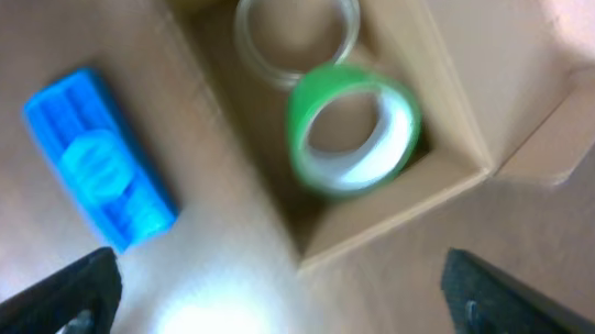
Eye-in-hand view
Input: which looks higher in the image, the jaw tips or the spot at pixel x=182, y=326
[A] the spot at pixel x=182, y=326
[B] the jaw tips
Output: B
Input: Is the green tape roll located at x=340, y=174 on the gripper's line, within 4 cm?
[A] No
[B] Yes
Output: A
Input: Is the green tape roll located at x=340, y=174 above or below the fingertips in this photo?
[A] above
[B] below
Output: A
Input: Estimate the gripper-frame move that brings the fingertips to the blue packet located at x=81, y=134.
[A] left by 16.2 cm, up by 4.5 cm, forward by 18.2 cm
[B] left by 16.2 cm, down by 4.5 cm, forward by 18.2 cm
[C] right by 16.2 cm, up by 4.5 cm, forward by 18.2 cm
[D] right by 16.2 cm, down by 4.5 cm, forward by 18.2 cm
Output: B
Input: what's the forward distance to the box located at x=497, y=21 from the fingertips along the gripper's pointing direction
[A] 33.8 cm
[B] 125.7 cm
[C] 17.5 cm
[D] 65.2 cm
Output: C
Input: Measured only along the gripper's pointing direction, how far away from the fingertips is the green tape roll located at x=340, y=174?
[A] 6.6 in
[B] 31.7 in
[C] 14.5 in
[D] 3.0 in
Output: A
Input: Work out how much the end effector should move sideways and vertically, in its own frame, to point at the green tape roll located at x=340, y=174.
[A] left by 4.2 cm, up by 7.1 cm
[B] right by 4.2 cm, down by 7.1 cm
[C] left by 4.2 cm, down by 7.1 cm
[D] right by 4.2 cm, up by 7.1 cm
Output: B
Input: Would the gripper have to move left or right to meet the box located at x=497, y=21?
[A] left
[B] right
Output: B
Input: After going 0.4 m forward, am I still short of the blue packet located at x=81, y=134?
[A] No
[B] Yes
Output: A
